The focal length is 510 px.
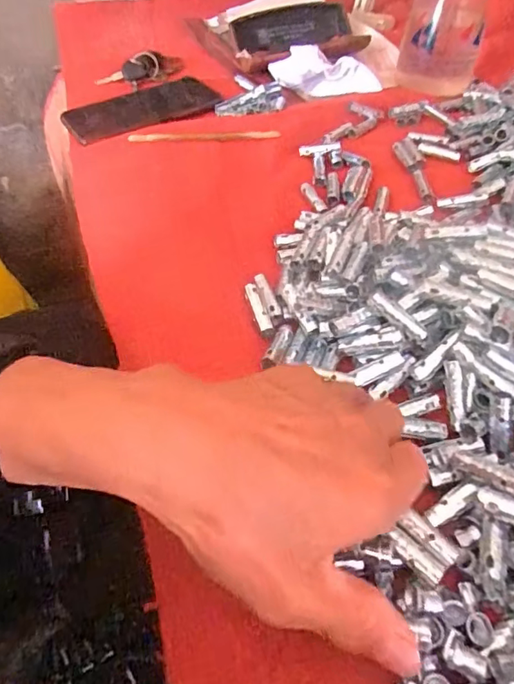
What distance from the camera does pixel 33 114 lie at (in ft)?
2.27

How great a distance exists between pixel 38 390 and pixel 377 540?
0.16m

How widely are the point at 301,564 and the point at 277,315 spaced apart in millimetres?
168

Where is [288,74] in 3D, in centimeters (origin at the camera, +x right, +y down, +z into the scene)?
(3.7, -30.9, 54.0)

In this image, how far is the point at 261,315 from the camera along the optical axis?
333 millimetres

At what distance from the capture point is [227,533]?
201mm

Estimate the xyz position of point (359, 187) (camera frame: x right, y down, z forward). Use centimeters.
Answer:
(8.8, -13.5, 42.7)

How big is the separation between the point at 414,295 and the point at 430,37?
37.2 cm

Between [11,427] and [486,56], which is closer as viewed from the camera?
[11,427]

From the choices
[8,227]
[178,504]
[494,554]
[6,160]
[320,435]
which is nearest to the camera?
[178,504]

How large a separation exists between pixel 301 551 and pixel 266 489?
0.03 metres

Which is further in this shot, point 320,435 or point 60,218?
point 60,218

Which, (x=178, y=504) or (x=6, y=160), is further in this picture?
(x=6, y=160)

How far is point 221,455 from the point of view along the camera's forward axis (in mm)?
202

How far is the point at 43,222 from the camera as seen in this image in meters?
0.84

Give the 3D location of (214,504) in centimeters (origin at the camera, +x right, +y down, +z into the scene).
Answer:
(-1.6, 5.7, 19.9)

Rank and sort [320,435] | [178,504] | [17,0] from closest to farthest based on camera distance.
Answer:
[178,504] → [320,435] → [17,0]

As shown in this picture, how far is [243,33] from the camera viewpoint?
0.61 m

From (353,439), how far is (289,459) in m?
0.03

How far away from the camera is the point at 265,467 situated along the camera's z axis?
20.6cm

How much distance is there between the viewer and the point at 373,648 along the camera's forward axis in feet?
0.74

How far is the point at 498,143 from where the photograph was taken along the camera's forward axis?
46.7 cm

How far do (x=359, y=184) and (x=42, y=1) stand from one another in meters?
0.52
